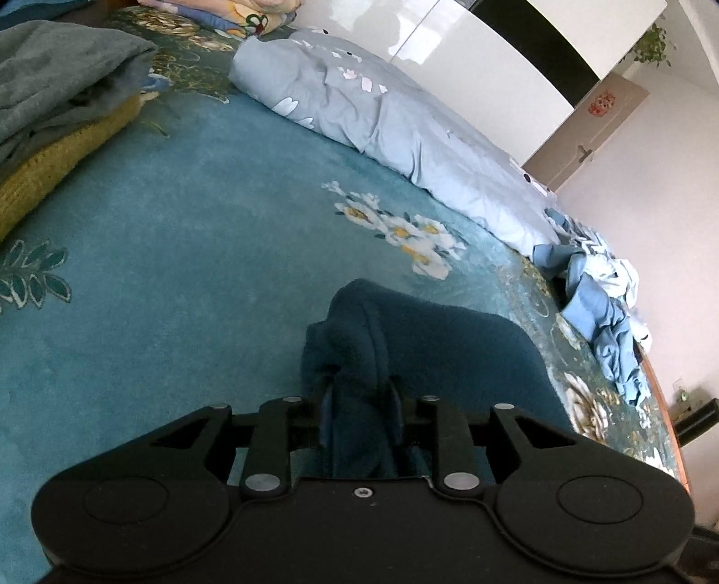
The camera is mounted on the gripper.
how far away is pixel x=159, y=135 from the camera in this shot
29.2 centimeters
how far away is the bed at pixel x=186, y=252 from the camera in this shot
22.7 centimeters
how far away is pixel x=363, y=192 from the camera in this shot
44.3 centimeters
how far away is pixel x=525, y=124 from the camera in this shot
166.1 centimeters
